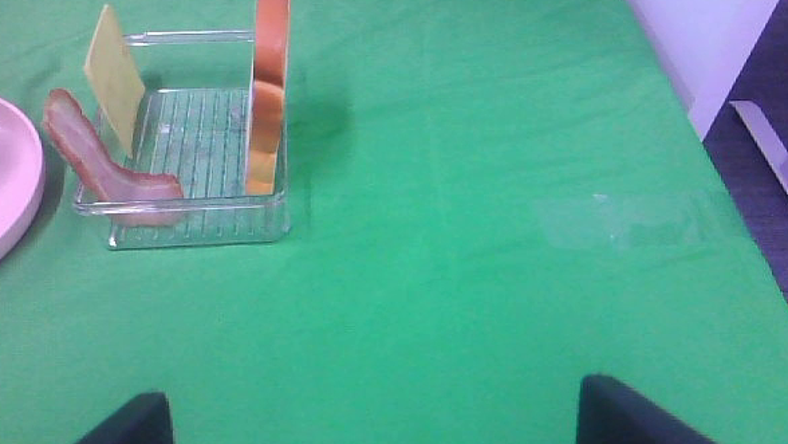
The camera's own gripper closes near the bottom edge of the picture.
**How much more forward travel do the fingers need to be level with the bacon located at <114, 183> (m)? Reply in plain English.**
The bacon located at <114, 183> is 0.338 m ahead.

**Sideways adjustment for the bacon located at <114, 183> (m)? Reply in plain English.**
About 0.160 m left.

